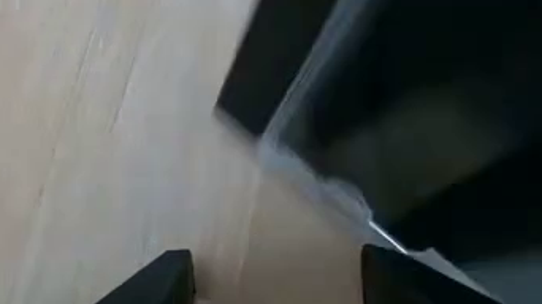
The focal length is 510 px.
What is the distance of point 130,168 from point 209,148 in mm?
18

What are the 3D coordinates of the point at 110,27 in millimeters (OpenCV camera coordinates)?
(-36, -28, 113)

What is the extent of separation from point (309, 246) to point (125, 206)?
0.129 ft

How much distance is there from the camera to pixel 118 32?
0.369 ft

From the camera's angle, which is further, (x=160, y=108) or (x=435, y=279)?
(x=160, y=108)

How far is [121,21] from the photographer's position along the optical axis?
11.3 centimetres

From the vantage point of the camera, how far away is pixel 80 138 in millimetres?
109

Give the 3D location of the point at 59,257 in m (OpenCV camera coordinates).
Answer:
(-0.045, 0.023, 0.105)

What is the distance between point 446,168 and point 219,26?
0.056 metres

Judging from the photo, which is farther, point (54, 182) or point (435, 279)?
point (54, 182)

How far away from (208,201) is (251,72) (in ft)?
0.096

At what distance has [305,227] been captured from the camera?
0.343 feet

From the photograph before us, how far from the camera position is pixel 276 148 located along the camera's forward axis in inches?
4.26

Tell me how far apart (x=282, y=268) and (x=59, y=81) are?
64 mm

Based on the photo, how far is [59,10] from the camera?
113 millimetres

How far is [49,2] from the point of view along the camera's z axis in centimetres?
11.4

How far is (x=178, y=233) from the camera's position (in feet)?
0.347

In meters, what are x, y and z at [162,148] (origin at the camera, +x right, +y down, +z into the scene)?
(-0.023, -0.001, 0.108)

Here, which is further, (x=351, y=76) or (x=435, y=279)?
(x=351, y=76)

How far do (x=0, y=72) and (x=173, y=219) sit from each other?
0.052m

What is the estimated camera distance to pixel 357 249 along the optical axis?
0.104 m
